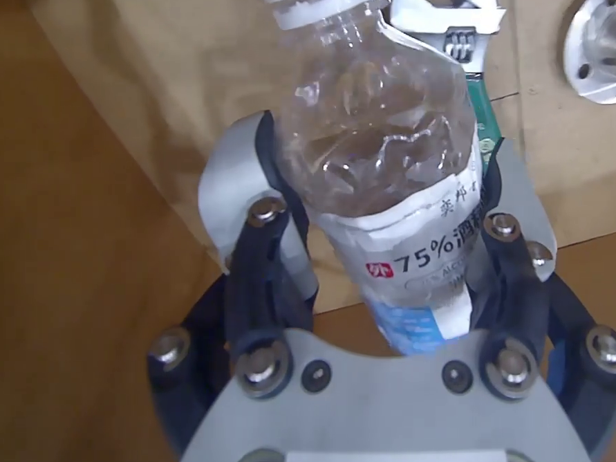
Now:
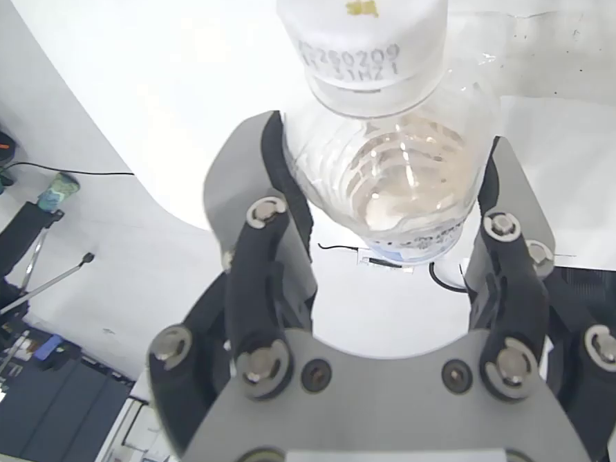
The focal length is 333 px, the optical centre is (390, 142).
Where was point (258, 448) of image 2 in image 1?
on the gripper
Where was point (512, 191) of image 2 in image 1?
moved
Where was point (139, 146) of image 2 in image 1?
out of view
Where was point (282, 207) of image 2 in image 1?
on the gripper
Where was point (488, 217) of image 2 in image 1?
on the gripper
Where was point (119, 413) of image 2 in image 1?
out of view
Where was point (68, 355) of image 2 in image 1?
out of view
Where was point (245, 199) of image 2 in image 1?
moved
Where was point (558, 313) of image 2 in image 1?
on the gripper
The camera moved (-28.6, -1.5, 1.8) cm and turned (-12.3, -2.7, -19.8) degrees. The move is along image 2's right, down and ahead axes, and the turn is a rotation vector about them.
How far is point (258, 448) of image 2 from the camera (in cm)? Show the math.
In image 1: it moves with the camera, so can't triangulate
Depth: about 4.8 cm
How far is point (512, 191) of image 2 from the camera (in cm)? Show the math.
In image 1: it moved, so can't triangulate
Depth: about 10.3 cm
